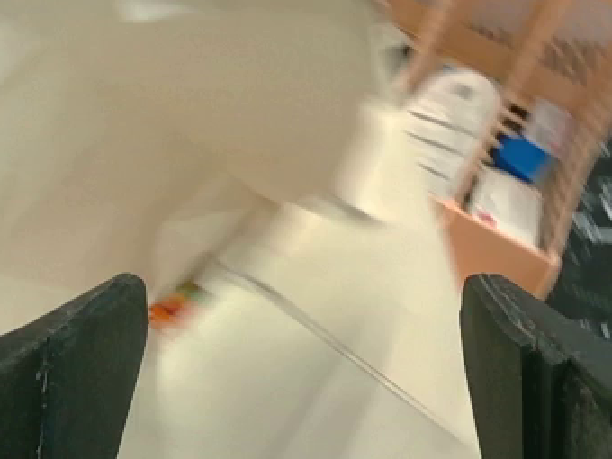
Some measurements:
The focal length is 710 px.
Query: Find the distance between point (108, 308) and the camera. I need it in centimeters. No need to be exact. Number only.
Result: 13
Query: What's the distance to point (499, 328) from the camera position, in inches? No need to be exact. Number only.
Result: 5
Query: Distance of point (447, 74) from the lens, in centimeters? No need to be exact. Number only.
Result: 62
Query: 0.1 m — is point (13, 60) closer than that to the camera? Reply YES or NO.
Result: NO.
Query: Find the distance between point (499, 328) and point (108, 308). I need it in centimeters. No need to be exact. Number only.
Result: 7
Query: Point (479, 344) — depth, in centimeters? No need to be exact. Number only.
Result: 14
